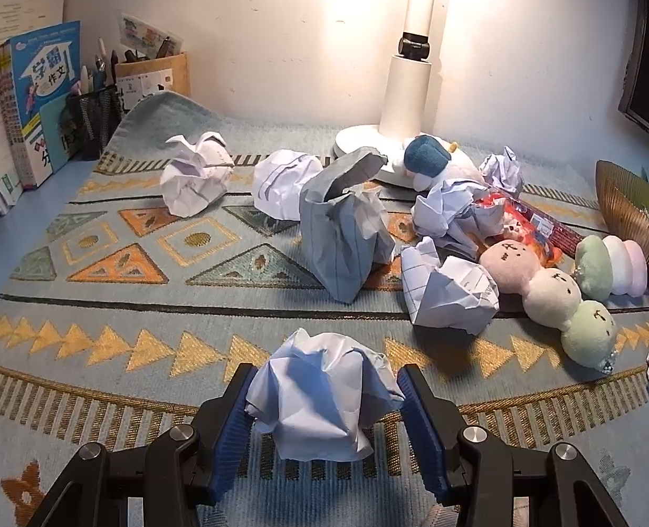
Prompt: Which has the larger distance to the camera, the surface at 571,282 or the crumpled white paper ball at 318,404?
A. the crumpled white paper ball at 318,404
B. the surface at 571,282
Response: B

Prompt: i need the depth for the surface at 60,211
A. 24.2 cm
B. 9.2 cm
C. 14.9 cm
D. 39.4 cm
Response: A

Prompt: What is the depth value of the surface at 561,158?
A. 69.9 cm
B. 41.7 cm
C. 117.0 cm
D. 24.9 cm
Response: B

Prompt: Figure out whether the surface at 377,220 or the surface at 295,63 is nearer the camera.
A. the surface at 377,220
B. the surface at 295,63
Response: A

